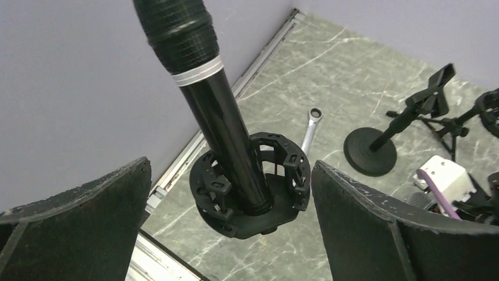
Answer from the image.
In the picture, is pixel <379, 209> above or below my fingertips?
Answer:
below
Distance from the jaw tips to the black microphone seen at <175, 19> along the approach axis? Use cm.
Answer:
7.3 cm
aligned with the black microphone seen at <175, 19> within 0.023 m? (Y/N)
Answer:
N
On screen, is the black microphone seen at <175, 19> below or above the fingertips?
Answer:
above
